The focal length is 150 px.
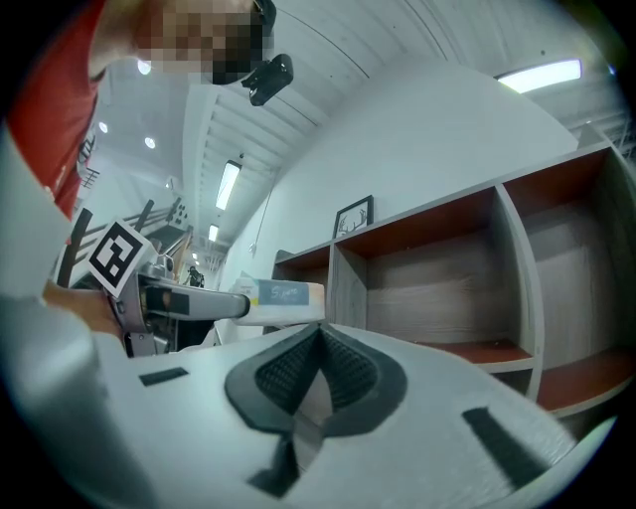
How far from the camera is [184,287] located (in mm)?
113

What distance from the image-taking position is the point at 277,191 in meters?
1.511

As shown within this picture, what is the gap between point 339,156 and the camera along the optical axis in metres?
0.723

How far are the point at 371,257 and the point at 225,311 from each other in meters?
0.344

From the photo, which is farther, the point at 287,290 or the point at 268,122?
the point at 268,122

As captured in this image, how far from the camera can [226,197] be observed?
2.046 metres

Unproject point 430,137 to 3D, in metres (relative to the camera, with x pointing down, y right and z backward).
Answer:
(-0.349, 0.344, -0.331)

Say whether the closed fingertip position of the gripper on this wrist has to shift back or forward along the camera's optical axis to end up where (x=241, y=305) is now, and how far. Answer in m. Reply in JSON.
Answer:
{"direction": "forward", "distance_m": 0.036}

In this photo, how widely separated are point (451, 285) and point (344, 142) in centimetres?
85.8

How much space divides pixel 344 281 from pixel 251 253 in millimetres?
1406

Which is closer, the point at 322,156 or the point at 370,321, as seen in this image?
the point at 370,321

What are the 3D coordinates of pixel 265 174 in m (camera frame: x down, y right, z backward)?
(-1.174, -0.817, -2.084)

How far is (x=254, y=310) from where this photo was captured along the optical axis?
0.152 metres

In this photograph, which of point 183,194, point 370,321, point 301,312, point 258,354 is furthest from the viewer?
point 183,194

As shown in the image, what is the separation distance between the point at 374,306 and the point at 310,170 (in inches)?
37.90

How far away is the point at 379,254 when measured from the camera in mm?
353

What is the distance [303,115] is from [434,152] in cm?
158.9

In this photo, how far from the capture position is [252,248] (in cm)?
151.9

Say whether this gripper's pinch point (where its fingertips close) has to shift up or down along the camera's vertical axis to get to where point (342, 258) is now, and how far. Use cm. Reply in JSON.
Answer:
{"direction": "up", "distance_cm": 3.5}

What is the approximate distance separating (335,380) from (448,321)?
261mm

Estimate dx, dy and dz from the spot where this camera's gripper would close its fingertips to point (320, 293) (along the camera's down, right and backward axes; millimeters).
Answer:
(4, 9, -89)

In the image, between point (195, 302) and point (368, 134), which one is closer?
point (195, 302)

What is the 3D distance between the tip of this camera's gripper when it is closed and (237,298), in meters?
0.086

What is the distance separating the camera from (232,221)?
3.286m

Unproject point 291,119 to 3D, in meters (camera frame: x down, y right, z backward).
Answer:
(-1.443, -0.302, -1.325)

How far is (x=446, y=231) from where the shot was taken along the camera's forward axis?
0.742 ft

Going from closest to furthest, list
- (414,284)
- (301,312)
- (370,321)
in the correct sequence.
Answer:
(301,312), (414,284), (370,321)
